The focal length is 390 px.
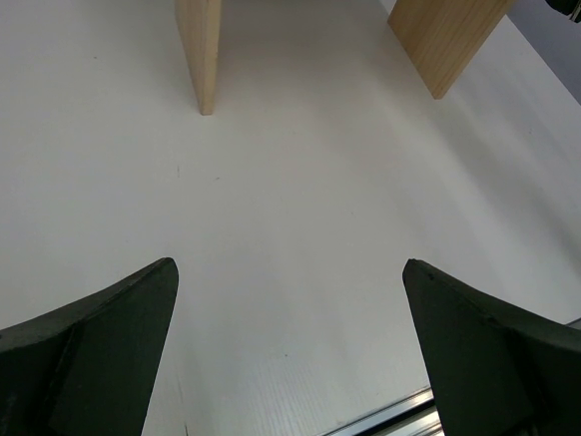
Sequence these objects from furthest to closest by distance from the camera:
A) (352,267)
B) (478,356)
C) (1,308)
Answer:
(352,267), (1,308), (478,356)

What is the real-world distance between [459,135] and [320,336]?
40.3cm

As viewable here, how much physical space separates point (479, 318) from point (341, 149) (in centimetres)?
46.4

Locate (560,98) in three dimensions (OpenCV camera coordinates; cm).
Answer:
(51.9, -23.0, 72.9)

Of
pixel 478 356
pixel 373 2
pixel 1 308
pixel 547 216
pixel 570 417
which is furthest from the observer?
pixel 373 2

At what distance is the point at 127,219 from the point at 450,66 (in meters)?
0.519

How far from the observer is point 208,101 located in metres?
0.494

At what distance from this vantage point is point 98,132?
0.465 meters

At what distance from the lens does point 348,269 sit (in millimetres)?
451

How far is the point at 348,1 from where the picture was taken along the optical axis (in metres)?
0.719

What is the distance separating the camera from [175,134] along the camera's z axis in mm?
488

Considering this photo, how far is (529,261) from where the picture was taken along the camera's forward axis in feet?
1.699

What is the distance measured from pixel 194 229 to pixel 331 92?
30.8 centimetres

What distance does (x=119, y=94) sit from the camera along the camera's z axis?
1.636 feet

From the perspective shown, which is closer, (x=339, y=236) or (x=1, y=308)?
(x=1, y=308)

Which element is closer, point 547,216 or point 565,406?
point 565,406

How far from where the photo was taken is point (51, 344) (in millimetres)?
74

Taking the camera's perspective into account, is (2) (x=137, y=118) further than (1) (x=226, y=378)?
Yes

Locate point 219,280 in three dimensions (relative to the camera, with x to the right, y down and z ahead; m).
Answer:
(-0.075, 0.066, 0.411)

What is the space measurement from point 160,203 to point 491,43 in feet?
2.373

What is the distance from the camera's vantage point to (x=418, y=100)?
628mm

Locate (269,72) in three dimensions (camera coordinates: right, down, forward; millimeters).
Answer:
(-32, -217, 581)

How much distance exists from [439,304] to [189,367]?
1.005 ft
